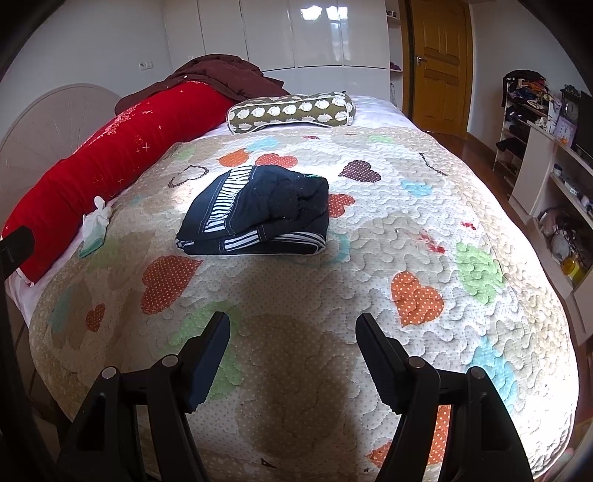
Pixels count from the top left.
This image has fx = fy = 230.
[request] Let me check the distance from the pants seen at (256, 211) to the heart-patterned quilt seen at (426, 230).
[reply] 8.3 inches
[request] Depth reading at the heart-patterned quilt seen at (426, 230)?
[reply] 10.0 inches
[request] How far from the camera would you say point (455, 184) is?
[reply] 12.2 inches
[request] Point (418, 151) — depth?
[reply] 16.6 inches
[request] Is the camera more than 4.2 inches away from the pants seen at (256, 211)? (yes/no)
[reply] Yes
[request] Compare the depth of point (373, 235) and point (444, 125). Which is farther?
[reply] Point (444, 125)
